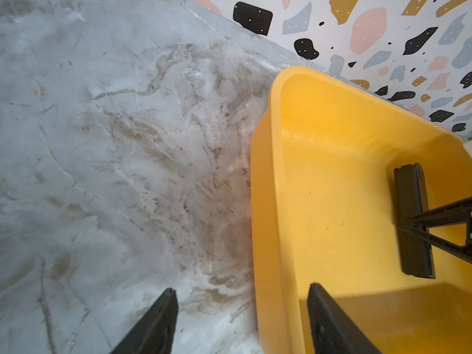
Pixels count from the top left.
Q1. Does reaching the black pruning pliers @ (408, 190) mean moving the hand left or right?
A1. Right

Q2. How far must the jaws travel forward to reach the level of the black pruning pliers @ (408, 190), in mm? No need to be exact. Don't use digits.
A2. One hundred sixty-two millimetres

